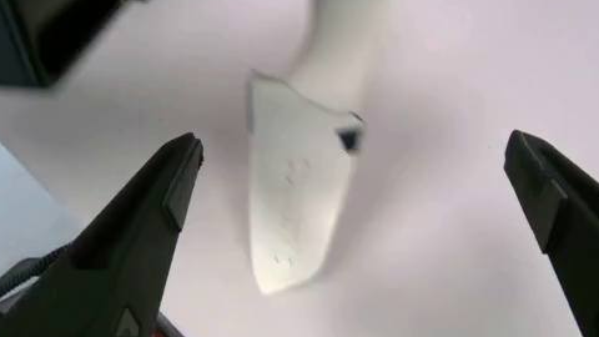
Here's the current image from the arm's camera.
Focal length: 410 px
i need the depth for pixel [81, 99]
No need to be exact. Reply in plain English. The range from the camera to pixel [81, 99] is 30 cm.
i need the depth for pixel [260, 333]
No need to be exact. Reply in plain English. The range from the camera to pixel [260, 333] is 28 cm.
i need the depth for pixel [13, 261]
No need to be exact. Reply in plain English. The range from the camera to pixel [13, 261] is 96 cm.
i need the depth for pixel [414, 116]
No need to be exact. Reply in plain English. The range from the camera to pixel [414, 116] is 30 cm.
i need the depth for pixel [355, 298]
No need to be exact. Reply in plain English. The range from the camera to pixel [355, 298] is 28 cm.
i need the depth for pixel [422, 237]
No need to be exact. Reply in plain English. The range from the camera to pixel [422, 237] is 29 cm.
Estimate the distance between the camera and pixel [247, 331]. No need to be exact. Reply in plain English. Judging by eye, pixel [247, 331] is 28 cm from the camera.
